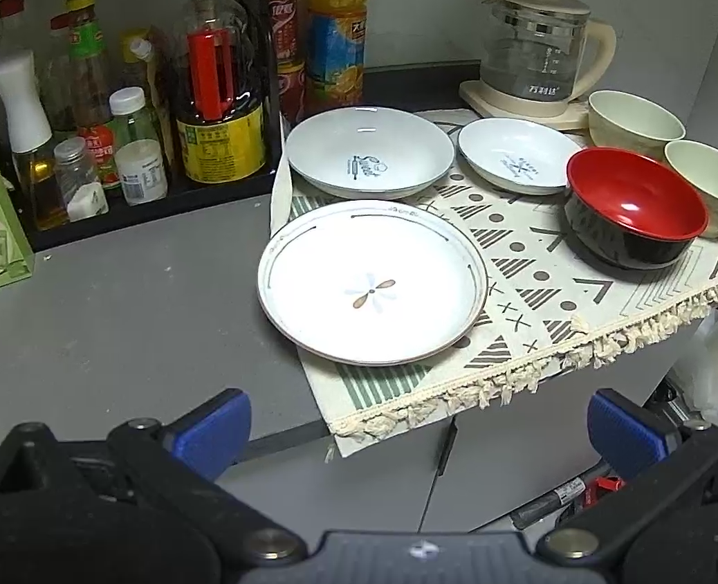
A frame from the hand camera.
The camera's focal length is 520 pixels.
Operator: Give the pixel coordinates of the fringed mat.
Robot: (566, 293)
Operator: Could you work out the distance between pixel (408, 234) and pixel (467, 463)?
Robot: 30.2 centimetres
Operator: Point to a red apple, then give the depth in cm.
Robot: I'd need a view that shows the red apple, and this one doesn't.
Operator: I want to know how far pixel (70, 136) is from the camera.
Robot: 47.8 centimetres
